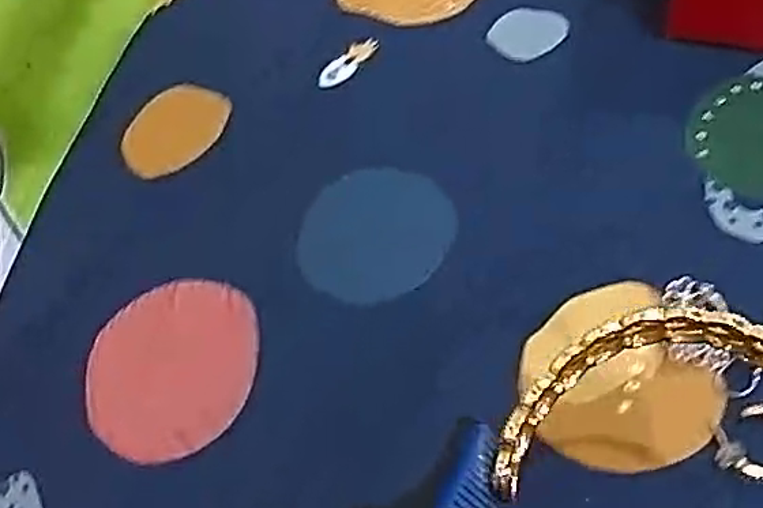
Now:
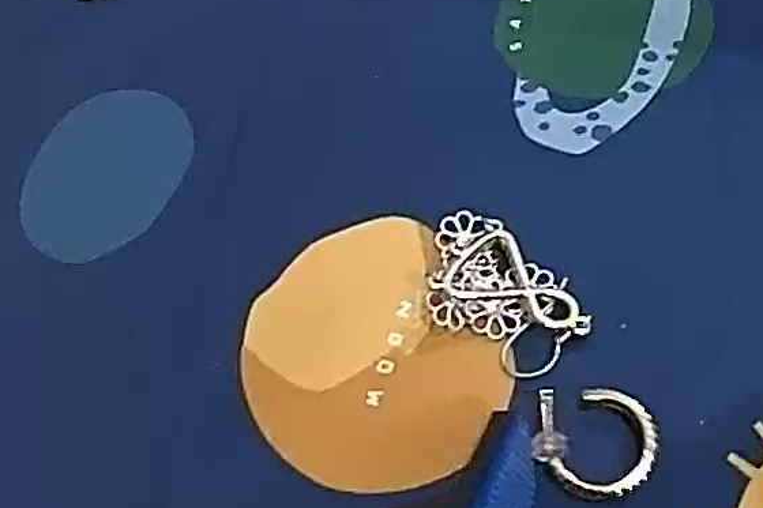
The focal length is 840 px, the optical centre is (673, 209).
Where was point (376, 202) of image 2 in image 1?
[615, 270]
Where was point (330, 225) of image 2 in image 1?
[582, 286]
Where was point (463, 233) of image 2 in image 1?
[684, 294]
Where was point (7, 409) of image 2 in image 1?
[306, 418]
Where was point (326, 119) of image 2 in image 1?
[563, 204]
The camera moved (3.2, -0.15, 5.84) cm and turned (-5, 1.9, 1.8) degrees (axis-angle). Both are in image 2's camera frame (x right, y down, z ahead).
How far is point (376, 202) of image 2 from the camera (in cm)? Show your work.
In image 1: (615, 270)
Lens distortion: too large to triangulate
Estimated depth: about 14.4 cm
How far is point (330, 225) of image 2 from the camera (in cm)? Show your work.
In image 1: (582, 286)
Lens distortion: too large to triangulate
Estimated depth: about 14.0 cm
